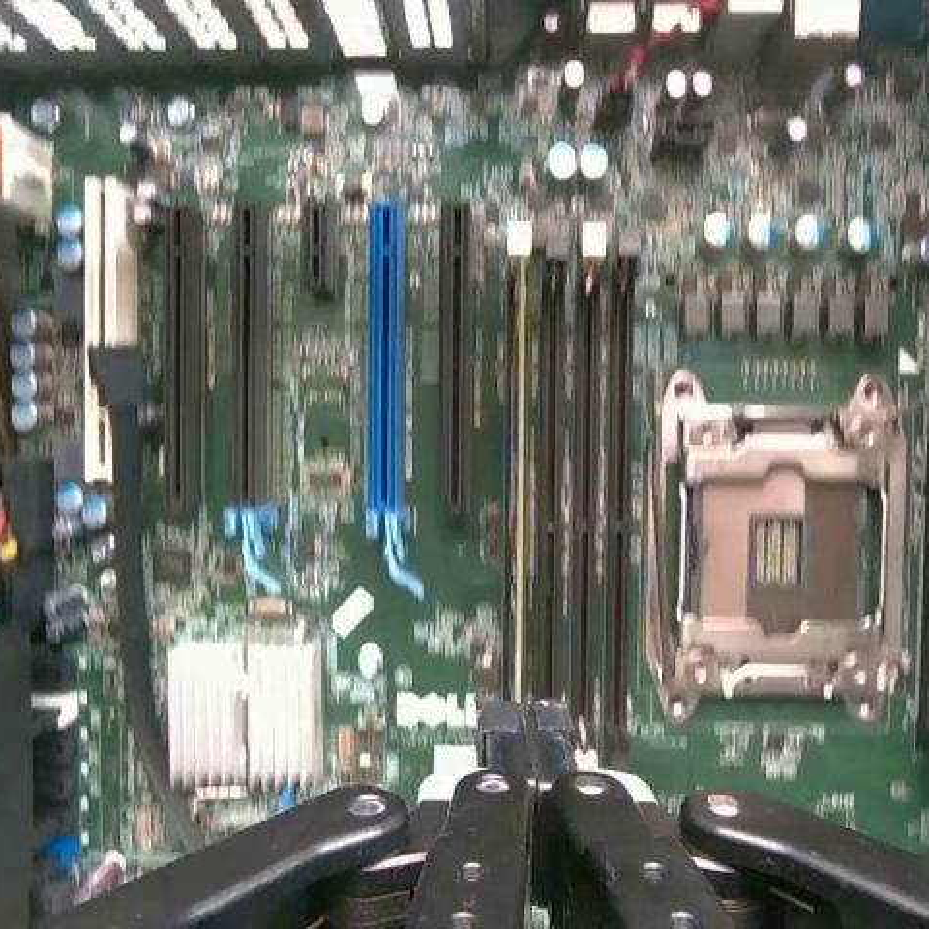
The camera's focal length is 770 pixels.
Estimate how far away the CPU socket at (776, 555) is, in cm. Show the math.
Physical span ≈ 8.5 cm
Edges: (775, 694), (778, 406)
Span in the image = √((778 - 775)² + (694 - 406)²) = 288 px
Distance from the camera = focal length × physical span / span in the image = 770 × 8.5 / 288 = 22.7 cm
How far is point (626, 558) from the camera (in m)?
0.23
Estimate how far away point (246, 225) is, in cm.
22.2
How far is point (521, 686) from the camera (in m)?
0.23
